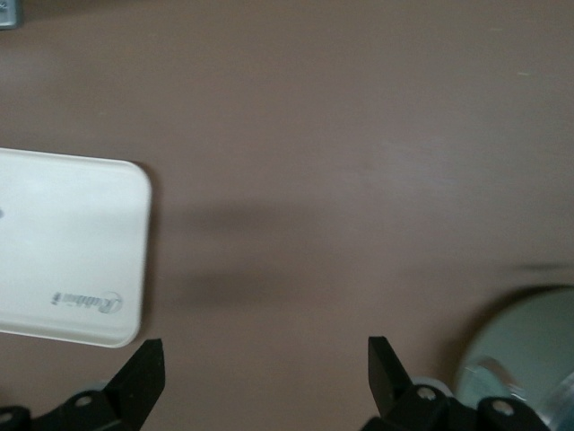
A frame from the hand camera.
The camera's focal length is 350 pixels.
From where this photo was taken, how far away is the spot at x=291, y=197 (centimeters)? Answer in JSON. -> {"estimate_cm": 39.0}
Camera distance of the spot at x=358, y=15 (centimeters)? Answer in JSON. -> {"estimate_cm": 37.3}
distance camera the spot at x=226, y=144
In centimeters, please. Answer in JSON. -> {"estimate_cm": 39.2}
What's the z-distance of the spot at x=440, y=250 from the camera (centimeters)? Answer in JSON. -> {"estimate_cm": 37.9}
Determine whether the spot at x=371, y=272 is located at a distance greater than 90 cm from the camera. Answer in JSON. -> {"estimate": false}
